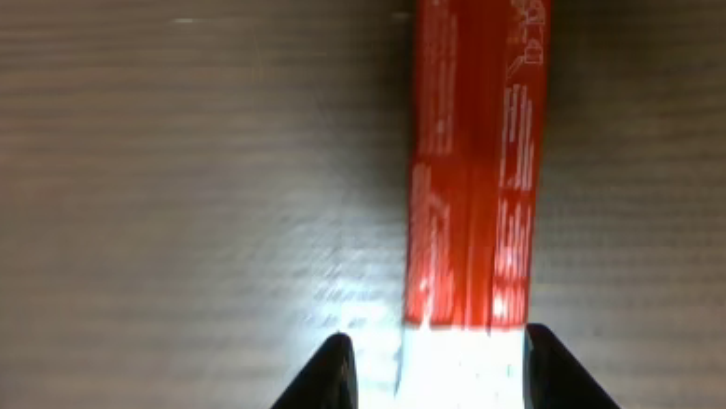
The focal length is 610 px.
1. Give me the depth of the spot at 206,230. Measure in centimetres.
~15 centimetres
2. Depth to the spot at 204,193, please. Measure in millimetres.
~151 millimetres
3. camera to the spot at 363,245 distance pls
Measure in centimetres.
~15 centimetres
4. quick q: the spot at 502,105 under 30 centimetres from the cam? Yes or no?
Yes
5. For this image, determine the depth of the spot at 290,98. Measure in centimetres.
~14 centimetres
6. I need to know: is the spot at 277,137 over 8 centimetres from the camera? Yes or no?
Yes
